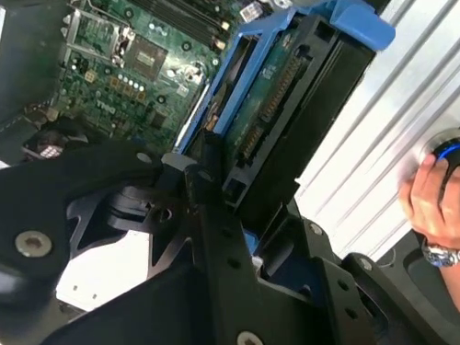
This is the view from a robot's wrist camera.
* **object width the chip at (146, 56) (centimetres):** 4.1
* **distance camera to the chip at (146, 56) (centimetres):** 44.0
